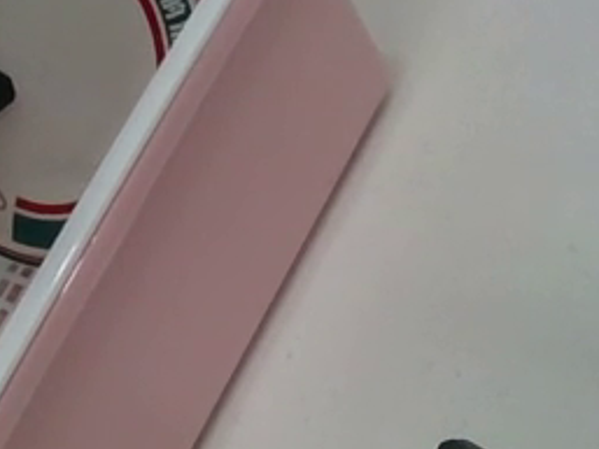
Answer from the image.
depth of the point at (x=143, y=412)
Give it in mm.
Answer:
424
How far is the point at (x=483, y=315) from where the picture was taken? Give it in mm.
Answer:
426
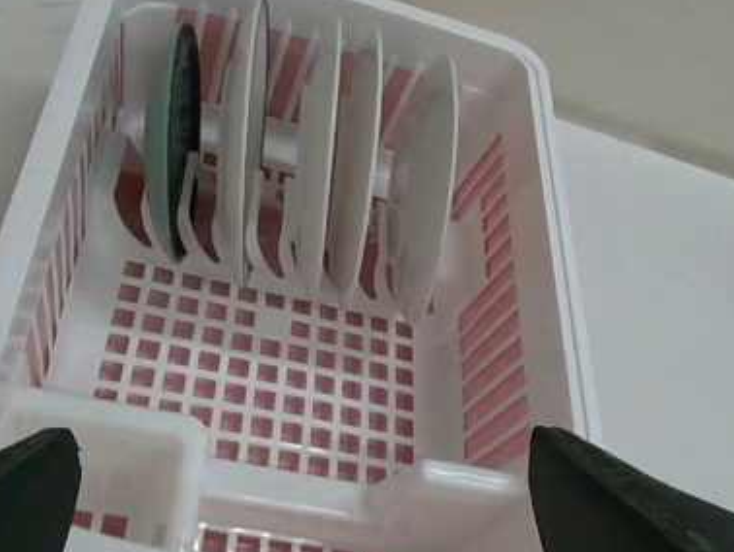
depth of the point at (x=224, y=170)
Give it in mm.
Answer:
432
How far is the point at (x=729, y=107) from where the picture was taken? Give it in mm.
Answer:
807
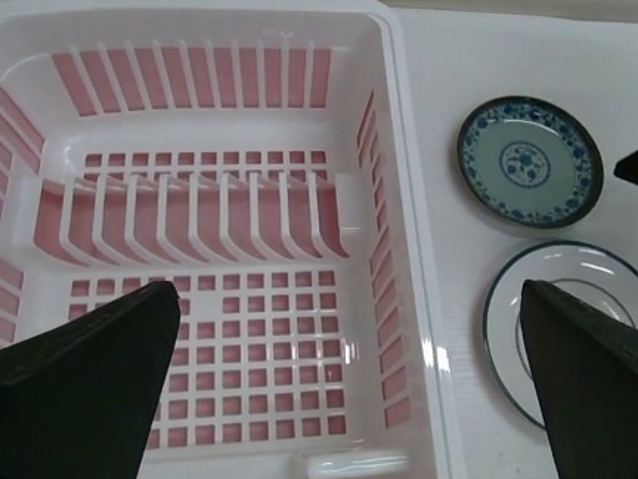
depth of the point at (x=219, y=306)
Give it in mm.
Answer:
475
How far is the point at (x=387, y=266) from where the picture was taken? Give it in mm.
Answer:
418
